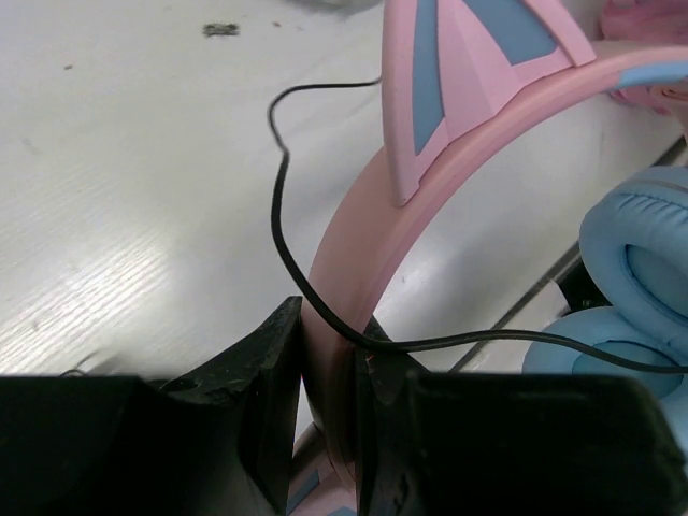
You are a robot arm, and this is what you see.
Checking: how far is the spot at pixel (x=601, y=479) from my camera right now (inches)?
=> 1.3 in
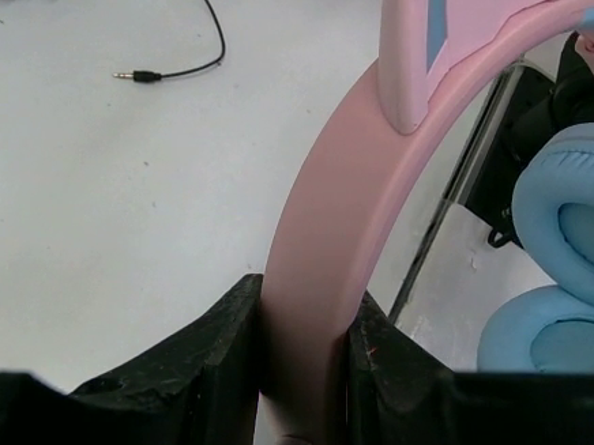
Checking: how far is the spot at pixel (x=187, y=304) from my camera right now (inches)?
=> 14.3 in
